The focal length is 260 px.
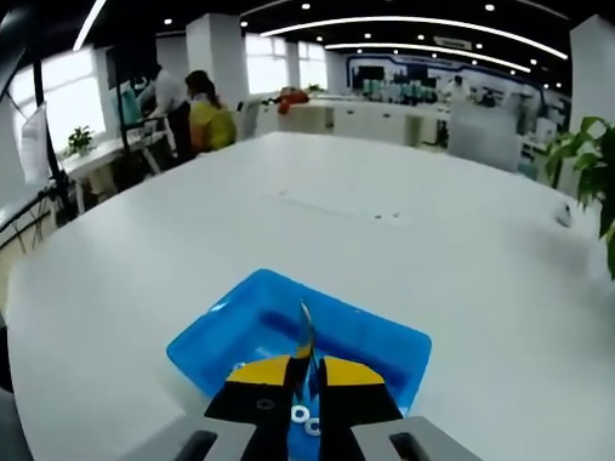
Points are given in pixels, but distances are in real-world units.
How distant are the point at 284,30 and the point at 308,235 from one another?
18.851 ft

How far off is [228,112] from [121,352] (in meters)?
1.856

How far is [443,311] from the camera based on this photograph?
0.247 m

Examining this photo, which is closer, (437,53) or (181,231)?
(181,231)

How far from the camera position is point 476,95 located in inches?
144.73

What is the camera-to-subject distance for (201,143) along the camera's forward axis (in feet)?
5.472

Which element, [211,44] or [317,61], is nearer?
[211,44]

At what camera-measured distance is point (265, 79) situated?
4.869 metres

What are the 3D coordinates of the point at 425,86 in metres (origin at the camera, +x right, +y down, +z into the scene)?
(2.348, -2.860, 4.139)

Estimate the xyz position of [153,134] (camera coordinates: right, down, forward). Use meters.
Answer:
(-1.347, -0.848, 1.842)

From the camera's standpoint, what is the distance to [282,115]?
9.293ft

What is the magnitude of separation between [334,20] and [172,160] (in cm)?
405.3

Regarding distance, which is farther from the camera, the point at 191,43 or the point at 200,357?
the point at 191,43

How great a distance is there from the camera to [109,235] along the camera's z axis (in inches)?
16.01

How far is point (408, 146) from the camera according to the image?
2.477 m

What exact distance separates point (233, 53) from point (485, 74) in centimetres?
495.3

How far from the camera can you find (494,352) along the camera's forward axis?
0.190 metres

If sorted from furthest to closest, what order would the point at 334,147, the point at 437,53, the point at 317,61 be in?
the point at 317,61, the point at 437,53, the point at 334,147

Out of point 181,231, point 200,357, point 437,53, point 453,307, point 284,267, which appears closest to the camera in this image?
point 200,357

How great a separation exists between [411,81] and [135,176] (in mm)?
5032

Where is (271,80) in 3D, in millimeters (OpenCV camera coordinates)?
(-802, -3343, 4987)

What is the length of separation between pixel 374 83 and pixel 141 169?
4.670 meters

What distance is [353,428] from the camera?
0.051 m
